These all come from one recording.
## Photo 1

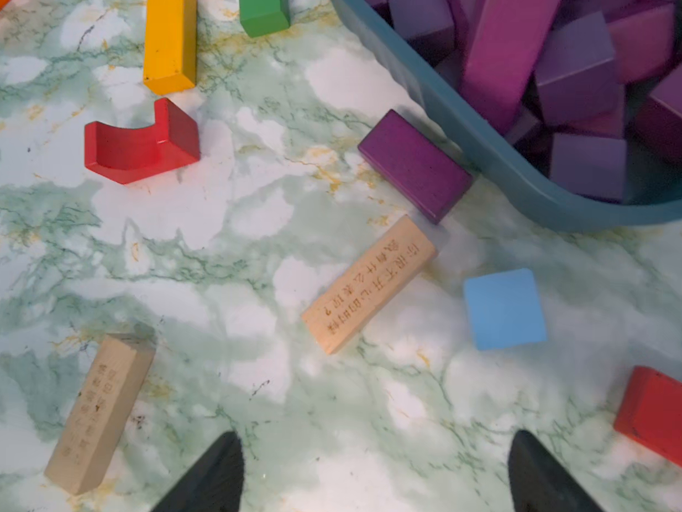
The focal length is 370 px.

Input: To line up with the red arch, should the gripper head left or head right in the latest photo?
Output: left
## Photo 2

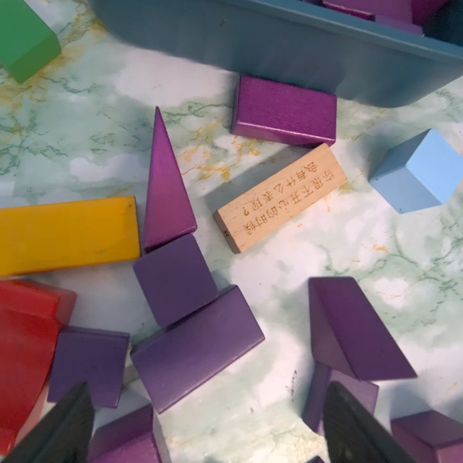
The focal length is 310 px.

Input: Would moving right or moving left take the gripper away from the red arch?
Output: right
